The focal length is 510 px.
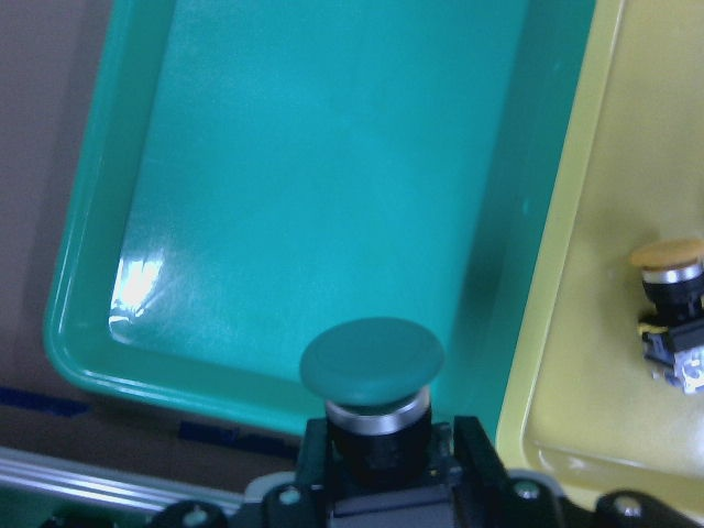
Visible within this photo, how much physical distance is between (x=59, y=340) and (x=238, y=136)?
0.140 metres

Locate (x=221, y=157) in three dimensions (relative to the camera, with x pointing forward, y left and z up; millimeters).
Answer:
(281, 73, 58)

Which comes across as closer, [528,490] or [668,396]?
[528,490]

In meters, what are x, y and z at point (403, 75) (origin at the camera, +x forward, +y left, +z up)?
(0.283, -0.027, 0.104)

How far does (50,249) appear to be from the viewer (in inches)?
11.08

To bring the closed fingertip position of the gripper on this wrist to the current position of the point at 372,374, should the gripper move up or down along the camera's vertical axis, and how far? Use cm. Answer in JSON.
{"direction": "up", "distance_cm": 3.1}

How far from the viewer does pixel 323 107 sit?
11.10 inches

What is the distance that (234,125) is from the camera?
28.0 centimetres

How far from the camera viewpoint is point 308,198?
283 mm

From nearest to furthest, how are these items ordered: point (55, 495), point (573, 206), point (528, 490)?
point (528, 490) < point (55, 495) < point (573, 206)

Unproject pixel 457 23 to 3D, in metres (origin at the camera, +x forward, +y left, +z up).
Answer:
(0.283, -0.057, 0.133)

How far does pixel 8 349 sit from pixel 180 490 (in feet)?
0.442

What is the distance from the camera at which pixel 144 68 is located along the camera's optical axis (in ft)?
0.880

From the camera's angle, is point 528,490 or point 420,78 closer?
point 528,490

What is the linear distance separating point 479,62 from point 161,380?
0.795ft

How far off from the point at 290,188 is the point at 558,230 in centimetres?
14.3

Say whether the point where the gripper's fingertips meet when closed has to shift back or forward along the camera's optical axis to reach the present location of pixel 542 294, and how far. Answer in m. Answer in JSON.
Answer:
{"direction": "forward", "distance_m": 0.101}

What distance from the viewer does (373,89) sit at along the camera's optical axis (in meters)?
0.282

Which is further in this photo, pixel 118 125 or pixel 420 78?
pixel 420 78

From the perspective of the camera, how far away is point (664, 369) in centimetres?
27.5

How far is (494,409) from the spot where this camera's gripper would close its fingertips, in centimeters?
12.6

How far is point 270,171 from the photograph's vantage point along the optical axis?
28.2 centimetres

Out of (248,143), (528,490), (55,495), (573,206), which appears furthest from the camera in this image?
(248,143)

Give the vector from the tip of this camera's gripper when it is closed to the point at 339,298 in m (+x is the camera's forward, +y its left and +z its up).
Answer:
(0.125, 0.020, 0.038)

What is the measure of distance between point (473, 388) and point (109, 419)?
0.204m

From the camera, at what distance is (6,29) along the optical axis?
276 mm

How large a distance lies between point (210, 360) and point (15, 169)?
0.490 feet
